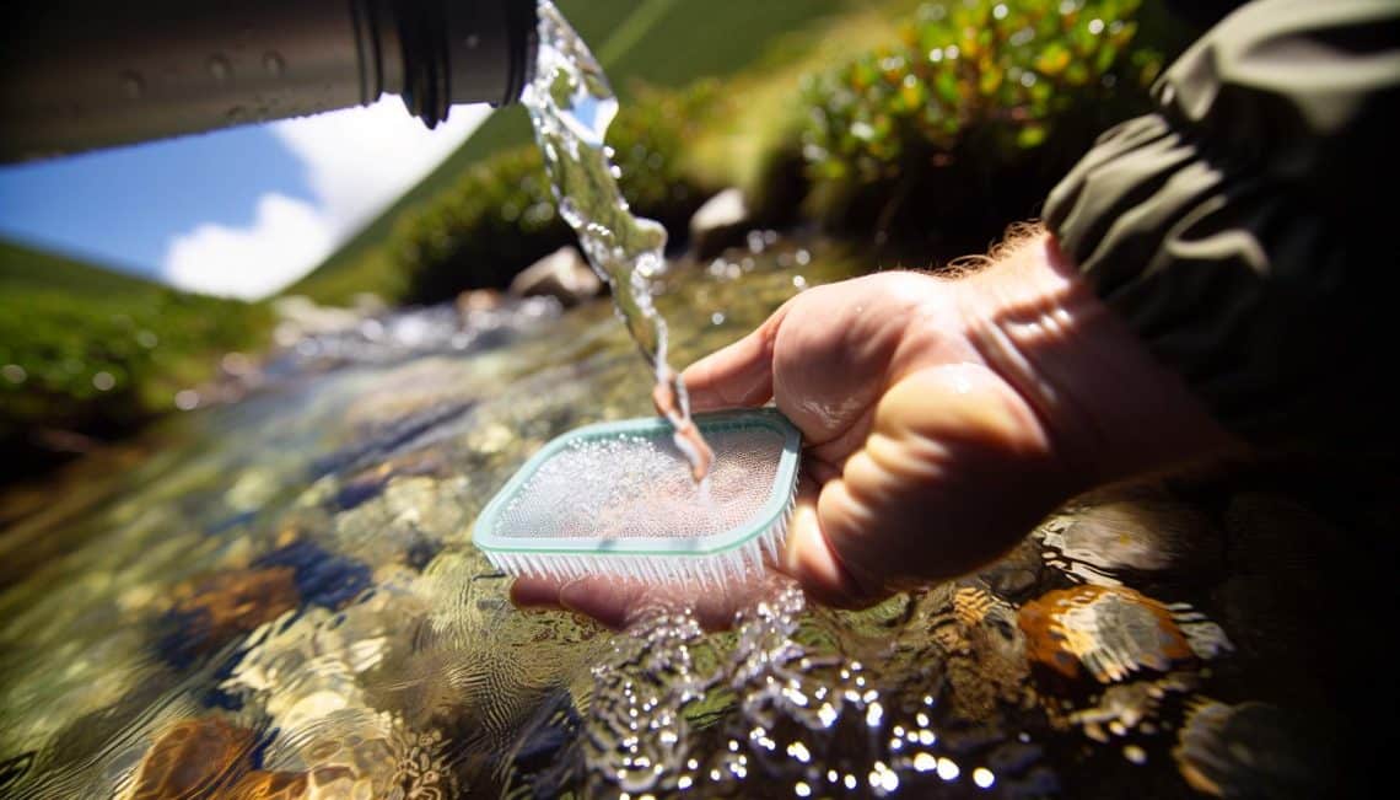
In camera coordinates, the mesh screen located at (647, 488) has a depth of 20 cm.
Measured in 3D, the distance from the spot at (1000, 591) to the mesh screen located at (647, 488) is 9 cm.
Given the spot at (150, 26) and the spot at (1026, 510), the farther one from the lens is the spot at (1026, 510).
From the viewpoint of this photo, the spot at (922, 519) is 16 cm away.
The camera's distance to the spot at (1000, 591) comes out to 17 cm.
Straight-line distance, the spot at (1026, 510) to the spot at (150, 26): 18 cm.
